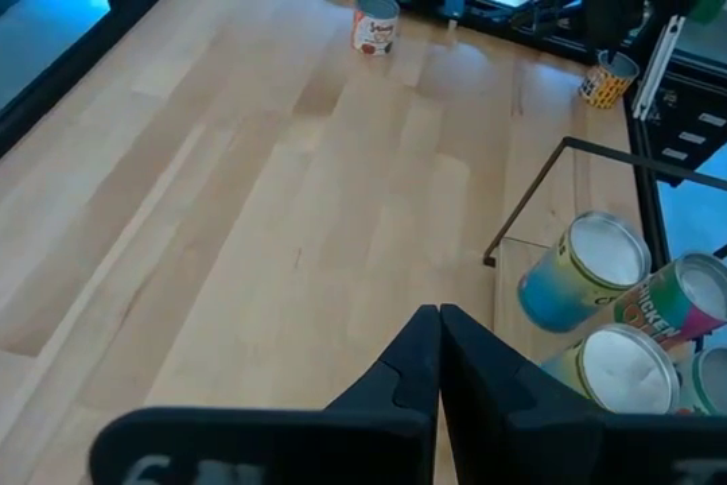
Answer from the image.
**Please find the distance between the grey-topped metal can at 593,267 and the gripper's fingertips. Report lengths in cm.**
25.8 cm.

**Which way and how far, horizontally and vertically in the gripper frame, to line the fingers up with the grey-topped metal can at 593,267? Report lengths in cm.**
Right by 13.8 cm, down by 7.0 cm.

